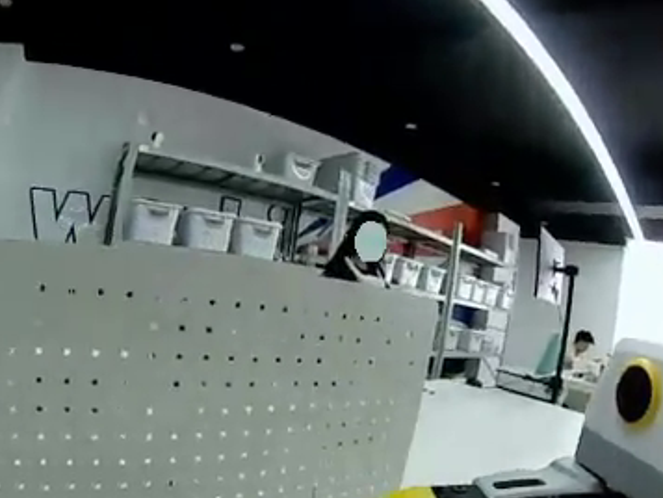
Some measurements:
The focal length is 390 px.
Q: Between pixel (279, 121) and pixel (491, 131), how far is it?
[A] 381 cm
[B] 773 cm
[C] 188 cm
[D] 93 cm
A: C
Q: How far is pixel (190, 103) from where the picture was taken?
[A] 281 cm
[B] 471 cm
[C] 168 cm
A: A
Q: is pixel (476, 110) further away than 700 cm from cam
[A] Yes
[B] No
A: B
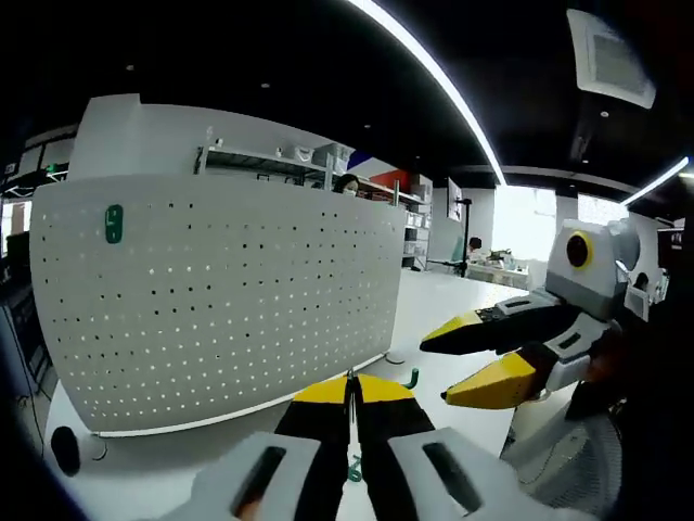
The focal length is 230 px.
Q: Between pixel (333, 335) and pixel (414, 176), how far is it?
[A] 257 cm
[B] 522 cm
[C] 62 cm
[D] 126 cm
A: B
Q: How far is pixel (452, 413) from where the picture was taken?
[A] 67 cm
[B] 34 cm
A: B
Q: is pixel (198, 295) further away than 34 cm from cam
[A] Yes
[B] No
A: B
